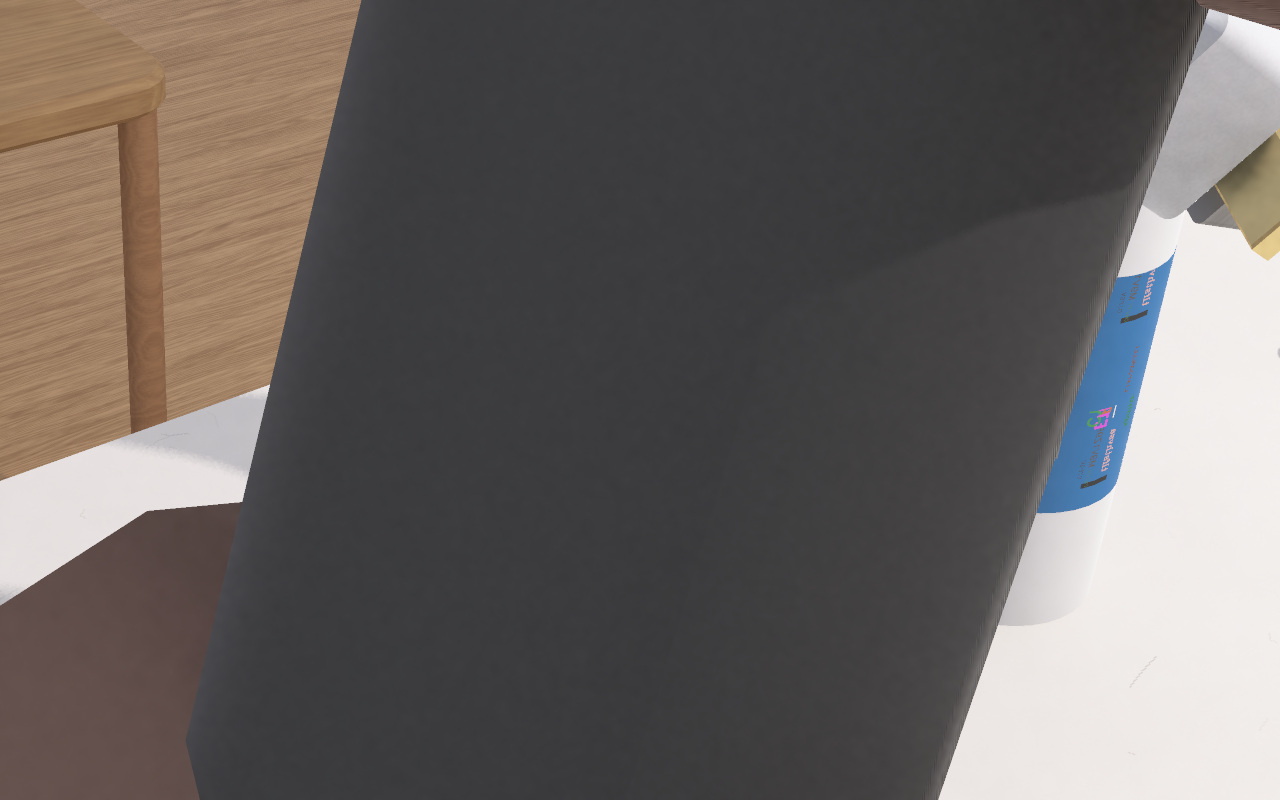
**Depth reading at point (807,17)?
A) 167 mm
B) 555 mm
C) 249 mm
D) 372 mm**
A

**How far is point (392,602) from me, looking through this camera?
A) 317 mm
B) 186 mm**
B

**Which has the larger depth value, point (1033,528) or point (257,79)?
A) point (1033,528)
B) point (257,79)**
B

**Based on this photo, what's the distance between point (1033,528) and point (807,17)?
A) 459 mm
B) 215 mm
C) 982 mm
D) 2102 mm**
A

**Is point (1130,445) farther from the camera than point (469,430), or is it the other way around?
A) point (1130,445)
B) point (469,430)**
A

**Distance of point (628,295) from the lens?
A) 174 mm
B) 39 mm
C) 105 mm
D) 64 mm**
A

